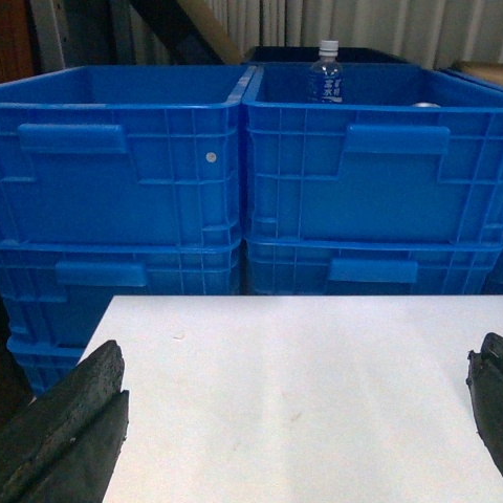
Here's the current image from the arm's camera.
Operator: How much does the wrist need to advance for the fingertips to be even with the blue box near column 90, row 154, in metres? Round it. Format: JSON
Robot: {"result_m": 0.35}
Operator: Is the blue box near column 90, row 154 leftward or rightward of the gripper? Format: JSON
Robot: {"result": "left"}
